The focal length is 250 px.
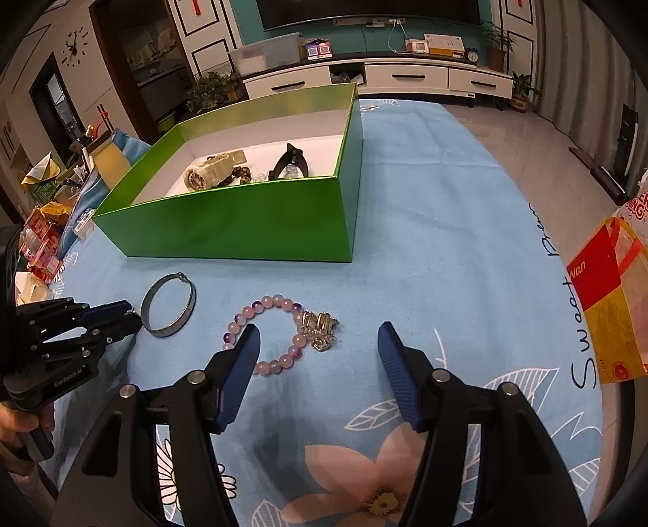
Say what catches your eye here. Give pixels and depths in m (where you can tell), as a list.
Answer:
- black clip (288, 159): 0.244 m
- gold charm (320, 328): 0.143 m
- pink bead bracelet (267, 333)

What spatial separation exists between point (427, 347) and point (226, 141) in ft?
1.179

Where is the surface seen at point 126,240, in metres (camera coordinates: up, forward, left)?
(0.025, 0.208, 0.208)

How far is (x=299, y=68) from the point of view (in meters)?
1.279

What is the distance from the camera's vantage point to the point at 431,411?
59 mm

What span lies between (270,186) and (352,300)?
0.087m

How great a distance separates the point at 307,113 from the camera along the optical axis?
0.895 feet

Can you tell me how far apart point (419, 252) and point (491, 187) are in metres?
0.126

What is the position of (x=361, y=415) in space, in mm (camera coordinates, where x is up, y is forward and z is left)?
(-81, 115, -22)

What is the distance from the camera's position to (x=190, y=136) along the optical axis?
313 millimetres

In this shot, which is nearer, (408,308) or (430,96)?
(408,308)

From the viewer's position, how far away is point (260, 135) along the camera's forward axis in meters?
0.307

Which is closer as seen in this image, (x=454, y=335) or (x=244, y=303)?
(x=454, y=335)

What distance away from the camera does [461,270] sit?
155mm

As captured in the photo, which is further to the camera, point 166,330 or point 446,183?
point 446,183

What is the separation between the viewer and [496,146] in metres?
1.039

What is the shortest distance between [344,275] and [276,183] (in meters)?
0.079

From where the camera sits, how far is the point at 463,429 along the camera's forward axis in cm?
4.8
